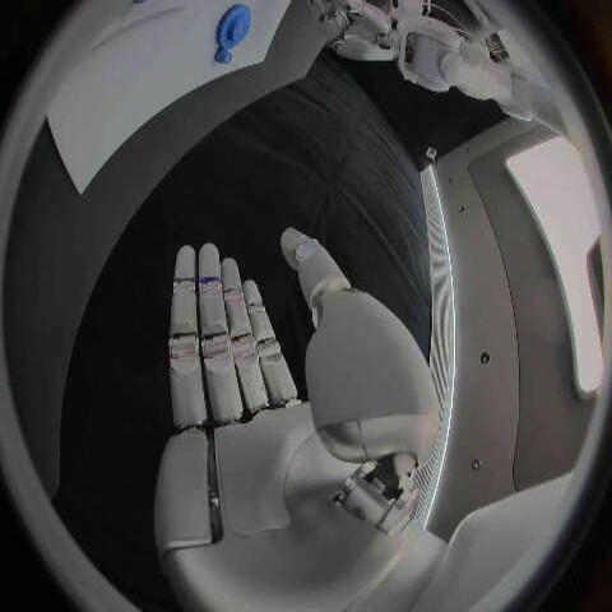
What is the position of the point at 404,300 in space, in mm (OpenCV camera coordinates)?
(647, -27, 961)

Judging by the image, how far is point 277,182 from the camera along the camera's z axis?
661mm

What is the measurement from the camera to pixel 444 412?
0.750 m

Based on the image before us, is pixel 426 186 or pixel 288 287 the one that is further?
pixel 426 186

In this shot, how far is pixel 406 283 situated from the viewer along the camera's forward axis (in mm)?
1008

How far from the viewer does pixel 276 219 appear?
2.053 ft

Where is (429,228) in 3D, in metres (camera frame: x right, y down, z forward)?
(1.403, -0.675, 1.511)

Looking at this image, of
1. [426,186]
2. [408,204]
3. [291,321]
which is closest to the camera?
[291,321]

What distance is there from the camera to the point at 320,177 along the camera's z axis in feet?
2.604

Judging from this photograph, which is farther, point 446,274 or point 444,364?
point 446,274

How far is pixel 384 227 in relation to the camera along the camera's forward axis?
100.2 cm

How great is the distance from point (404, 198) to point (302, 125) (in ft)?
3.608

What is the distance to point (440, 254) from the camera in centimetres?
129.5

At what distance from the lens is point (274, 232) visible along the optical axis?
61.2cm

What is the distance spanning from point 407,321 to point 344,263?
1.770 feet

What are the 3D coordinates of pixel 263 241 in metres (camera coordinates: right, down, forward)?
(-0.133, -0.182, 0.585)

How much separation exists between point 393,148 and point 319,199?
1.738 m

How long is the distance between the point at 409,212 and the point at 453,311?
811 mm

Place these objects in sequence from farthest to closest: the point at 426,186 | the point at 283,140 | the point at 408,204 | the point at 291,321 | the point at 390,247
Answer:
the point at 426,186 > the point at 408,204 > the point at 390,247 > the point at 283,140 > the point at 291,321

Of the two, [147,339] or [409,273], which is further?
[409,273]

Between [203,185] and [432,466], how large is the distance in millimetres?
1526

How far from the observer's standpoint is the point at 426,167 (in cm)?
207.6

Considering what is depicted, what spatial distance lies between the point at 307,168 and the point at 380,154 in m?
1.069
